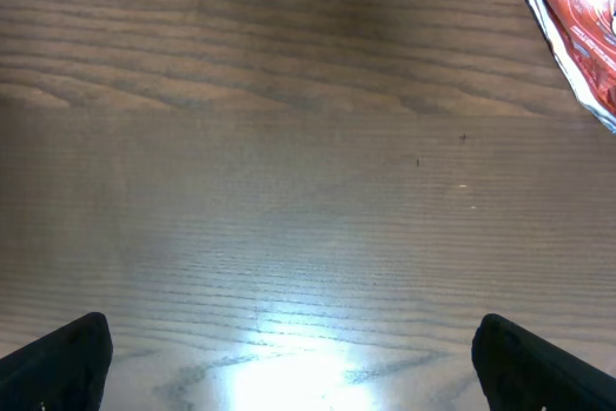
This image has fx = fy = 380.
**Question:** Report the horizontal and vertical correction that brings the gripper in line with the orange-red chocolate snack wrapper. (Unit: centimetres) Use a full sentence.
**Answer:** Relative to where the gripper currently aims, the orange-red chocolate snack wrapper lies 22.6 centimetres right and 4.9 centimetres up.

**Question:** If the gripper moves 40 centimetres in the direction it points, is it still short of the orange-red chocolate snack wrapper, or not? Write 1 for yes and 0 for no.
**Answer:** 0

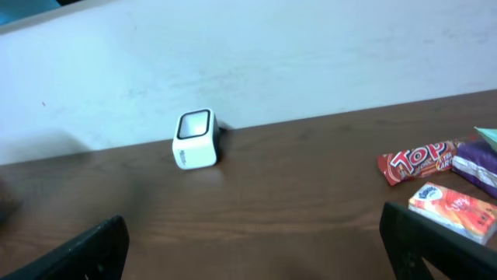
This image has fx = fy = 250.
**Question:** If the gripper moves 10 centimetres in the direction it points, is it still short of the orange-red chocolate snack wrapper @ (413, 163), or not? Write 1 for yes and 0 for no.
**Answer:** 1

